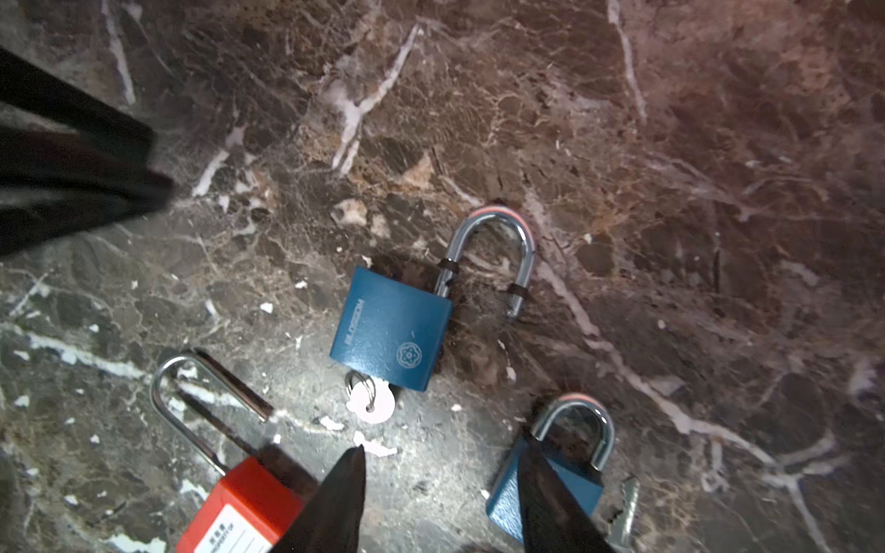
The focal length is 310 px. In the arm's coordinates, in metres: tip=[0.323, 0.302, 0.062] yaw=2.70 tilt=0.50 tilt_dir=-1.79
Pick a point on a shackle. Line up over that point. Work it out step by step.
Shackle: pixel (528, 252)
Where the gripper would land: (448, 403)
Offset right in the image ≈ 0.036 m
Offset up in the image ≈ 0.064 m
Image right, in the arm's axes = (cos(yaw), sin(yaw)) = (cos(2.70), sin(2.70)) = (-0.904, 0.427)
Image up, in the arm's axes = (-sin(yaw), cos(yaw)) = (-0.427, -0.904)
Move = offset right · image right + offset up · image up = 0.036 · (-0.904, 0.427) + 0.064 · (-0.427, -0.904) = (-0.060, -0.042) m
Target = tip + move = (0.323, 0.302) + (-0.060, -0.042) = (0.263, 0.260) m
Length of the move = √((-0.060)² + (-0.042)²) = 0.073 m
Lined up to begin with (within 0.02 m)? 0.073 ≥ 0.02, so no
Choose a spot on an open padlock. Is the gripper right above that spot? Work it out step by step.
Open padlock: pixel (392, 330)
Where the gripper would land: (448, 403)
Offset right in the image ≈ -0.021 m
Offset up in the image ≈ 0.033 m
Image right, in the arm's axes = (cos(yaw), sin(yaw)) = (cos(2.70), sin(2.70)) = (-0.904, 0.427)
Image up, in the arm's axes = (-sin(yaw), cos(yaw)) = (-0.427, -0.904)
Move = offset right · image right + offset up · image up = -0.021 · (-0.904, 0.427) + 0.033 · (-0.427, -0.904) = (0.005, -0.039) m
Target = tip + move = (0.323, 0.302) + (0.005, -0.039) = (0.328, 0.263) m
Length of the move = √(0.005² + (-0.039)²) = 0.039 m
Lined up (within 0.02 m)? 0.039 ≥ 0.02, so no
